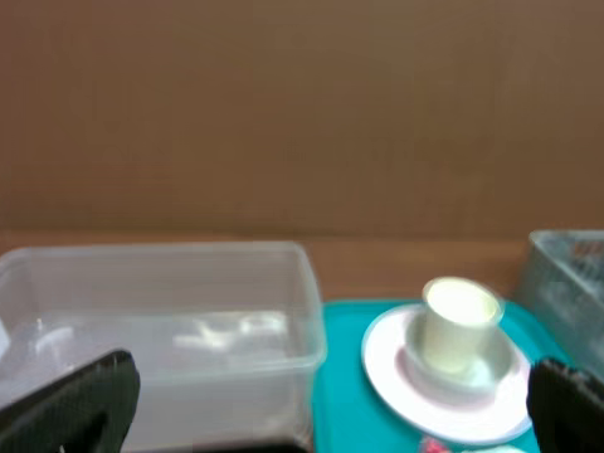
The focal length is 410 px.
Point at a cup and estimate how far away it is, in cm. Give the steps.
Pixel: (463, 315)
Edge pixels: (423, 322), (494, 330)
Span in the image = sqrt((494 - 423)^2 + (330 - 322)^2) = 71 px
Actual span ≈ 7.0 cm
Depth = focal length * actual span / span in the image = 410 * 7.0 / 71 = 40.4 cm
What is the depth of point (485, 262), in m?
0.669
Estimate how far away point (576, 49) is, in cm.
60.7
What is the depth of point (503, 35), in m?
0.584
